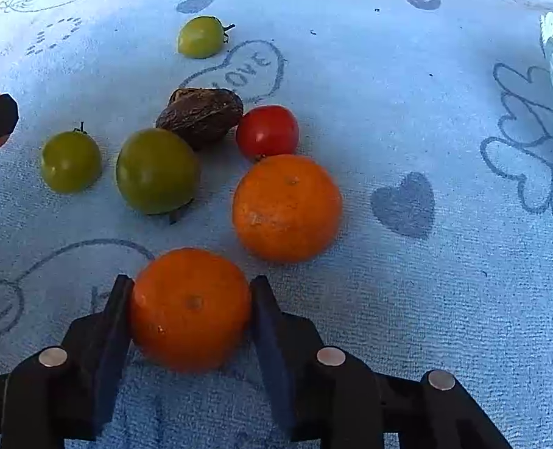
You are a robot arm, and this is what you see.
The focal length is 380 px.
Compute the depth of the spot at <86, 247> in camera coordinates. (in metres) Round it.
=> 0.14 metres
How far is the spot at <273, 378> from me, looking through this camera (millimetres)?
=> 86 millimetres
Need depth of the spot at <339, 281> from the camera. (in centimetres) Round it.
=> 14 centimetres
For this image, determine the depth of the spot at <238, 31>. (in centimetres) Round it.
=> 25 centimetres
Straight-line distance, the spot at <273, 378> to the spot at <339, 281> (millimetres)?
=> 58 millimetres
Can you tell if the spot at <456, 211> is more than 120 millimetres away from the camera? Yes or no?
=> Yes
